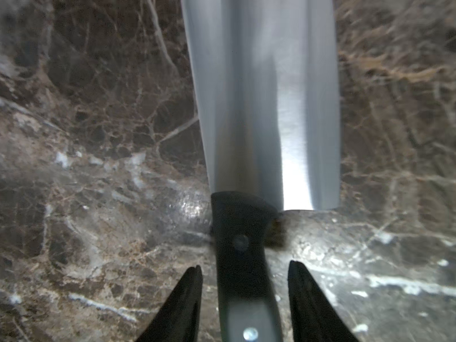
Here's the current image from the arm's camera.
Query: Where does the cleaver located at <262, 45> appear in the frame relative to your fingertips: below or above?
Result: Above
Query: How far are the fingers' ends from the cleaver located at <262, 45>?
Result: About 10.4 cm
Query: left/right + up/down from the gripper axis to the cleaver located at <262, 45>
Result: 1.0 cm to the right / 9.5 cm up
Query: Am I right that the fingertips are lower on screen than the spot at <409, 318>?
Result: No
